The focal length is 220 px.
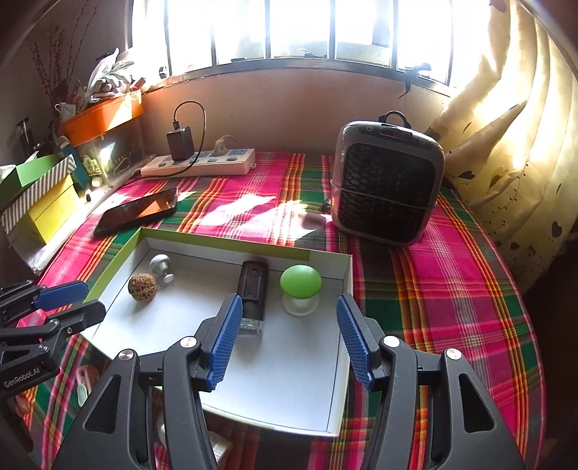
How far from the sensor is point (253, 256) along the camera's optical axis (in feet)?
0.70

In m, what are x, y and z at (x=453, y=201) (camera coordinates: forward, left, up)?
(0.339, -0.322, 0.079)

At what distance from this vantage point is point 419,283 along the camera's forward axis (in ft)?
0.68

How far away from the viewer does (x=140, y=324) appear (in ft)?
0.56

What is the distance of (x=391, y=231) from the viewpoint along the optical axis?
225 mm

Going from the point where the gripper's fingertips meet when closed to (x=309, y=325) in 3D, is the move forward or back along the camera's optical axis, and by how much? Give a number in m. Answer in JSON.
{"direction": "forward", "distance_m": 0.050}

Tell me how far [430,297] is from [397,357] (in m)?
0.17

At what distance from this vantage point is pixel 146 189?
0.38m

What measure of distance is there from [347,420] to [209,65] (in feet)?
2.19

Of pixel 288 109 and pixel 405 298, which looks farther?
pixel 288 109

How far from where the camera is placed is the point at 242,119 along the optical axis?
0.47 meters

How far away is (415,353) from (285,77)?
1.695ft

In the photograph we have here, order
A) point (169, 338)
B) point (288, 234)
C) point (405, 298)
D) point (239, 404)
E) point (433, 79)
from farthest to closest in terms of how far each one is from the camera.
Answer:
point (433, 79) > point (288, 234) > point (405, 298) > point (169, 338) > point (239, 404)

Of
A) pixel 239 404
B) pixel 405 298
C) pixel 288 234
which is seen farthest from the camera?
pixel 288 234

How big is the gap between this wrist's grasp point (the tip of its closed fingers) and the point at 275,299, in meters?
0.07

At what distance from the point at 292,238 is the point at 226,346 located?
0.18 meters

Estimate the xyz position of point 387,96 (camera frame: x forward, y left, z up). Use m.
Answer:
(0.364, -0.213, 0.311)

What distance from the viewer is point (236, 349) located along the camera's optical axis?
0.16m

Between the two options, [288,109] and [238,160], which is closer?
[238,160]

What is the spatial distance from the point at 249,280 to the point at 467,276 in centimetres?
26.0

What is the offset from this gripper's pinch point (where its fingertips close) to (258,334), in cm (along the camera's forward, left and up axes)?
(4.1, 2.4, -3.9)

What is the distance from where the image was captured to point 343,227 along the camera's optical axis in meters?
0.25

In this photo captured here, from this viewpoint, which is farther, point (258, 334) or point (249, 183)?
point (249, 183)

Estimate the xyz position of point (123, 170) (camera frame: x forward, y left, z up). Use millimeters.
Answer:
(468, 450, 199)

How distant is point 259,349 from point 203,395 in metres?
0.06

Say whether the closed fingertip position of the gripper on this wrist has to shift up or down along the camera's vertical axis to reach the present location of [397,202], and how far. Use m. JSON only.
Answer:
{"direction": "up", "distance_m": 0.076}

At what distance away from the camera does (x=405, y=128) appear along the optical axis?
0.579 feet
